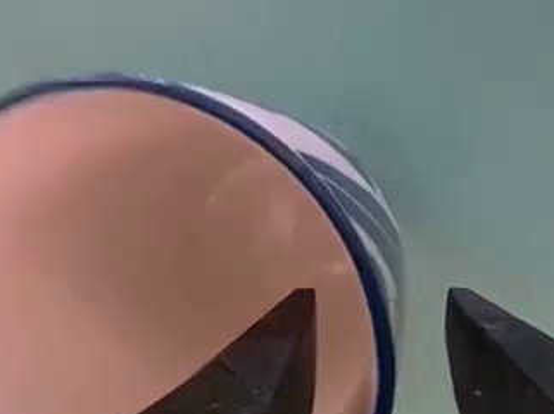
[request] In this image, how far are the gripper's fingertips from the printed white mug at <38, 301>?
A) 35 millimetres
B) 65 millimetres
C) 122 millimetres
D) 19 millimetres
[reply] B
